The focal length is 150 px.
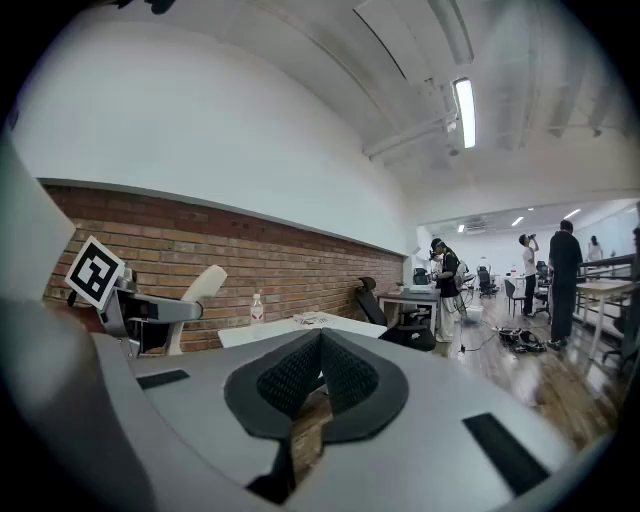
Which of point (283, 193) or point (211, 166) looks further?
point (283, 193)

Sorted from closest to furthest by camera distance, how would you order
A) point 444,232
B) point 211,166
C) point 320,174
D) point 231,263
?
point 211,166 < point 231,263 < point 320,174 < point 444,232

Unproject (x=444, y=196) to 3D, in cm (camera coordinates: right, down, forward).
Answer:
(254.2, -120.0, 250.6)

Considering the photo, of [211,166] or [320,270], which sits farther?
[320,270]

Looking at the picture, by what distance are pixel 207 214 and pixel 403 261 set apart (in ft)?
11.35

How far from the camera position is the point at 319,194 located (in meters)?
1.19

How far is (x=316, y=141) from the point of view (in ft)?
4.05

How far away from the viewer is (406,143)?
64.56 inches

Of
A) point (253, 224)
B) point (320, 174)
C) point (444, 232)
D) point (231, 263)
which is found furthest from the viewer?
point (444, 232)

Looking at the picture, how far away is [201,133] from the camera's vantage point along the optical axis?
561mm

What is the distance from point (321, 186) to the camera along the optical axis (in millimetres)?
1219

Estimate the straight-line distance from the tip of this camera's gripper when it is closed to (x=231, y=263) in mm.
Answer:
885

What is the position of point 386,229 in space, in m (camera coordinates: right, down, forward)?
(0.980, -0.377, 2.161)

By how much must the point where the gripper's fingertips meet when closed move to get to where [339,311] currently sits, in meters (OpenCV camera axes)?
(0.188, 0.522, 1.354)

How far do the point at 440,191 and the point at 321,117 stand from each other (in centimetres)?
278.5

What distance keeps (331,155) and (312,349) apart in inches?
65.95

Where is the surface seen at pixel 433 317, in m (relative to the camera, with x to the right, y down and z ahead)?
(1.367, 0.771, 1.521)

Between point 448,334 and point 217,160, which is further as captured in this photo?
point 448,334

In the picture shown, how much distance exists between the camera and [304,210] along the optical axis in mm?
1065

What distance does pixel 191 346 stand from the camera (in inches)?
23.33

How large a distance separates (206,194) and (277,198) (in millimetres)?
419

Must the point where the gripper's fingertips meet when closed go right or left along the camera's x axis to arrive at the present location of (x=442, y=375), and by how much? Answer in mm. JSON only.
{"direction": "right", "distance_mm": 59}

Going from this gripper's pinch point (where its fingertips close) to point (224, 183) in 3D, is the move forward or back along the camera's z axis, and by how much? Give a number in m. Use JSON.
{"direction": "forward", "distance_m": 0.570}

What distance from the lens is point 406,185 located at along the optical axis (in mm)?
3093

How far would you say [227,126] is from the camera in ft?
2.18

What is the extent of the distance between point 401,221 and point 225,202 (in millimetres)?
3007

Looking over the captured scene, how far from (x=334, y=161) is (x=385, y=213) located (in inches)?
47.63
